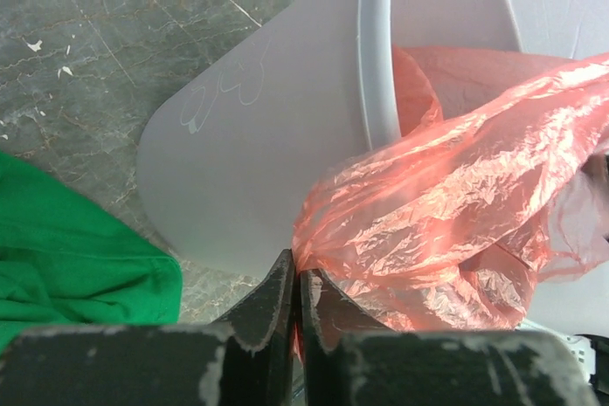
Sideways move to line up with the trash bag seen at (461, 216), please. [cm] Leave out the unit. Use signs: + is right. 6.0
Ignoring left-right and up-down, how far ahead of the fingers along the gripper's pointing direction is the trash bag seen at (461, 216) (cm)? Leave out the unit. 0.5
